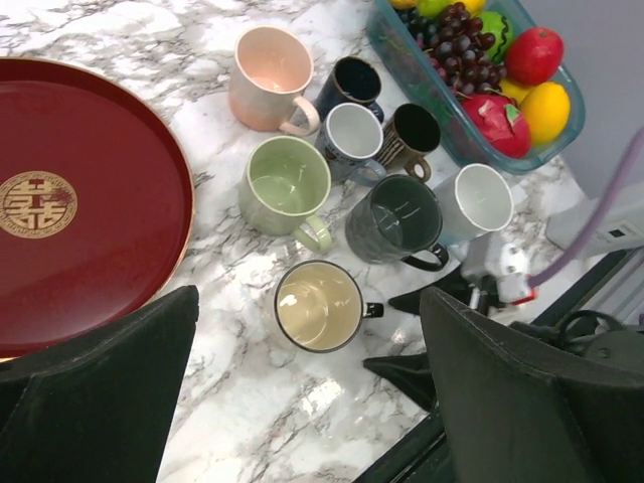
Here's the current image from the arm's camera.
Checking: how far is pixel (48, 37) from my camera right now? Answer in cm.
~43.9 cm

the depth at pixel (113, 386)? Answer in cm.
~9.1 cm

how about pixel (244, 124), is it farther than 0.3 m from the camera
Yes

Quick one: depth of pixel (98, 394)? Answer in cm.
~8.5 cm

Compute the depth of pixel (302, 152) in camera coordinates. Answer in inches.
~16.7 in

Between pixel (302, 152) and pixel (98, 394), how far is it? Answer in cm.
~36.5 cm

